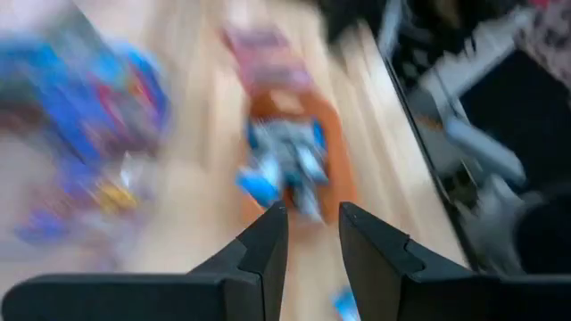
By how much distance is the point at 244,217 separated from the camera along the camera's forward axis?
10.53 inches

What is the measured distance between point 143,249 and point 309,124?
0.203m

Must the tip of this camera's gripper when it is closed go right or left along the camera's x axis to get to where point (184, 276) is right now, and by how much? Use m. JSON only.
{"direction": "left", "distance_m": 0.023}

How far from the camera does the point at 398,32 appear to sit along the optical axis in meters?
0.655

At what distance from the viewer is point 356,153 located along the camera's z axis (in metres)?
0.387

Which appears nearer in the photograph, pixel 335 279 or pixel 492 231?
pixel 335 279

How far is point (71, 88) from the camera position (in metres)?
0.236

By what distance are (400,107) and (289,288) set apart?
37.2 centimetres

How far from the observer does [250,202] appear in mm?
231

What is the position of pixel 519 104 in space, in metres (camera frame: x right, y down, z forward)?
(1.547, -0.390, 1.910)

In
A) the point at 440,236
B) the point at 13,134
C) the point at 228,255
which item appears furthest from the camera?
the point at 440,236

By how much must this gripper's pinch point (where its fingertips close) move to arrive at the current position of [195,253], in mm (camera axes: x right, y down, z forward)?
(-87, 56, 131)

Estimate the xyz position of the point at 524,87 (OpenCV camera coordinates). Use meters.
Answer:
(1.569, -0.501, 1.901)

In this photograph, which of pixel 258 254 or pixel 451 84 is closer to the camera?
pixel 258 254

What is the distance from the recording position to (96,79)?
249 millimetres

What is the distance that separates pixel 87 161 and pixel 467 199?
1.367 feet

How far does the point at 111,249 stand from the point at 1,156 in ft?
0.377

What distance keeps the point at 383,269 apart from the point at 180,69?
1.147 ft

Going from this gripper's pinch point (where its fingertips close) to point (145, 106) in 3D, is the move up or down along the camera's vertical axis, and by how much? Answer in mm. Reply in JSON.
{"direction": "up", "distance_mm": 70}

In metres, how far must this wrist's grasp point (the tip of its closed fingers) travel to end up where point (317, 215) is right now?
0.182

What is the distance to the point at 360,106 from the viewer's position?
17.83 inches

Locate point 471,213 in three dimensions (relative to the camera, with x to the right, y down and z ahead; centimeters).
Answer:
(23.9, 6.6, 37.4)

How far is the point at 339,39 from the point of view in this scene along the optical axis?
0.606ft

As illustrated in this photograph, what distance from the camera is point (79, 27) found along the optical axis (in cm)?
27.6

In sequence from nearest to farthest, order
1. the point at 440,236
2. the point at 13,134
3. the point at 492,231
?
the point at 13,134 < the point at 440,236 < the point at 492,231

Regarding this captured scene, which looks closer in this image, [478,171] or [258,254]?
[258,254]

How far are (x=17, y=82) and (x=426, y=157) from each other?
48.1 centimetres
